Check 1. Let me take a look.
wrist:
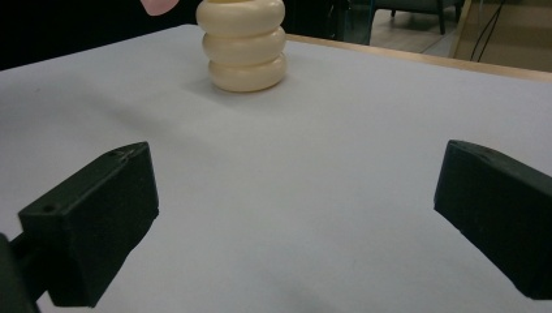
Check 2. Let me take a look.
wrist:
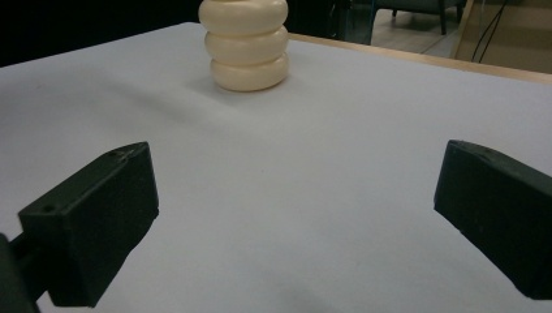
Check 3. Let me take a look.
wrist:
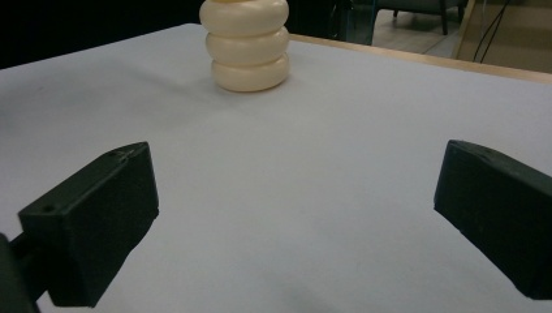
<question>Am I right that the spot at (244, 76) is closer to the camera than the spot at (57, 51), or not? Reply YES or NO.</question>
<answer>YES</answer>
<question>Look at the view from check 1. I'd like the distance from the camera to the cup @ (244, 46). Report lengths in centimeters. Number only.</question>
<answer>31.3</answer>
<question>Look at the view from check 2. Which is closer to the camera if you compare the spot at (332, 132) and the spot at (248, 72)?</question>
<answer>spot at (332, 132)</answer>
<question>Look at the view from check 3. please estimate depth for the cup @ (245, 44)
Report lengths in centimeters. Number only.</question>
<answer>31.1</answer>
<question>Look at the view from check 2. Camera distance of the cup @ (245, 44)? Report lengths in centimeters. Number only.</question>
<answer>31.1</answer>
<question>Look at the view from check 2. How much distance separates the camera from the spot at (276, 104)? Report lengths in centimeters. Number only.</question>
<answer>31.5</answer>
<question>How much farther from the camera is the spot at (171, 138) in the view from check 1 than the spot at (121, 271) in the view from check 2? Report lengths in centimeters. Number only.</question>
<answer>11.3</answer>
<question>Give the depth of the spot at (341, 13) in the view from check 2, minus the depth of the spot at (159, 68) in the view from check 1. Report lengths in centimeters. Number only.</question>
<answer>107.5</answer>
